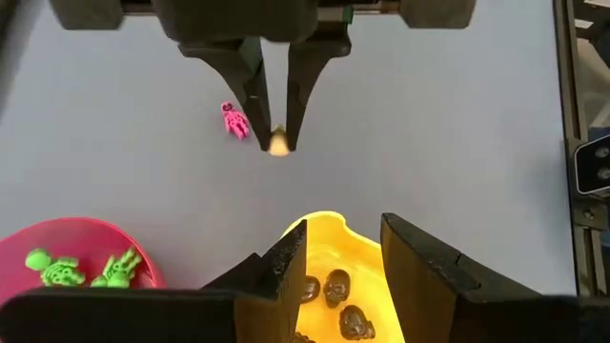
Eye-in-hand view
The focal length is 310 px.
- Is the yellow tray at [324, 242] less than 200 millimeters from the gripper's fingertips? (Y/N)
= Y
